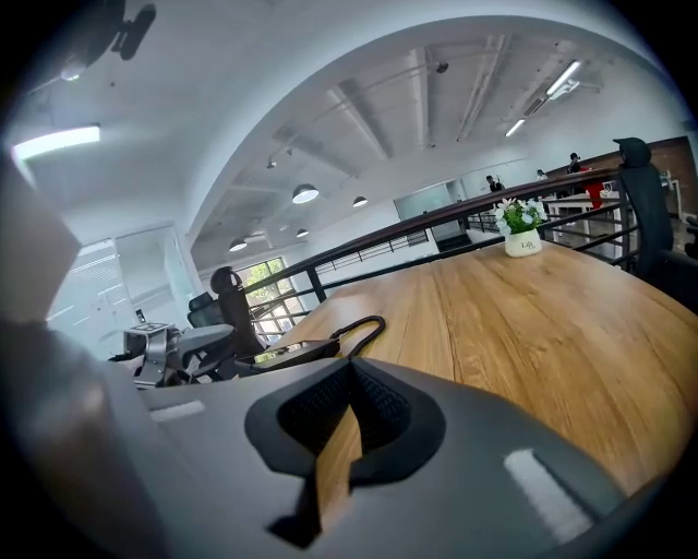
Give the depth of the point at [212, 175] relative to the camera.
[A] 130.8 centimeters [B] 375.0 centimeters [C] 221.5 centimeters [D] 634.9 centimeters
[A] 130.8 centimeters

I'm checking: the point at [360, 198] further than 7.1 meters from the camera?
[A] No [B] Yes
[A] No

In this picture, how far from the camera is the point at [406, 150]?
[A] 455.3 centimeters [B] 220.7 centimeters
[A] 455.3 centimeters

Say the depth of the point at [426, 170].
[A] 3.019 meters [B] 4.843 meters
[B] 4.843 meters

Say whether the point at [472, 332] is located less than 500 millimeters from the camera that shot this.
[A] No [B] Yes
[B] Yes

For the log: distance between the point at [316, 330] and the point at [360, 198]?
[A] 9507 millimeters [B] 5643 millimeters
[B] 5643 millimeters

